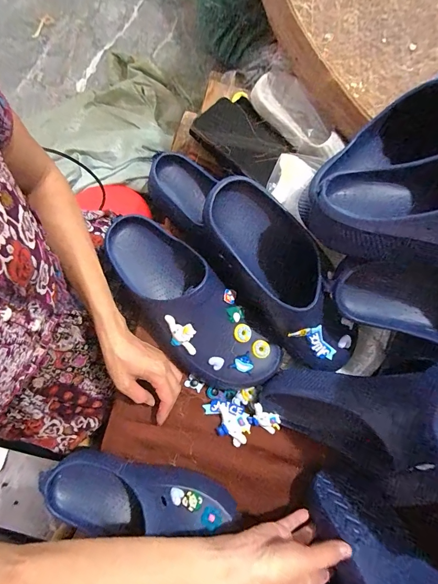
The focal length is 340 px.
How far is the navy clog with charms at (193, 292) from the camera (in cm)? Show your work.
Edges: (113, 221), (255, 387)
Actual size ≈ 30.4 cm
Size in pixels = √((255 - 113)² + (387 - 221)²) = 218 px
Distance from the camera = focal length · actual size / size in pixels = 340 · 30.4 / 218 = 47.4 cm
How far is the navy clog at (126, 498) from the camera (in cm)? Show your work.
Edges: (41, 492), (229, 493)
Actual size ≈ 23.6 cm
Size in pixels = √((229 - 41)² + (493 - 492)²) = 188 px
Distance from the camera = focal length · actual size / size in pixels = 340 · 23.6 / 188 = 42.7 cm
